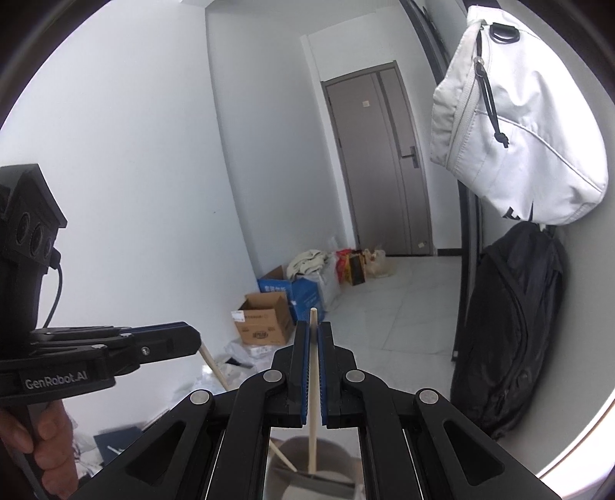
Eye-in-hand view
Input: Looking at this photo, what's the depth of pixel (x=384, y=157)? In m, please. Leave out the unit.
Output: 1.888
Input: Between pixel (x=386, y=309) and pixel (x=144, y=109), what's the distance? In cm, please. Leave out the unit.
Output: 172.2
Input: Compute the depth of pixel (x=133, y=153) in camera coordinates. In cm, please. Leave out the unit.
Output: 68.2
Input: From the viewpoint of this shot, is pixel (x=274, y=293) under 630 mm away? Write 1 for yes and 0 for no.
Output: 0
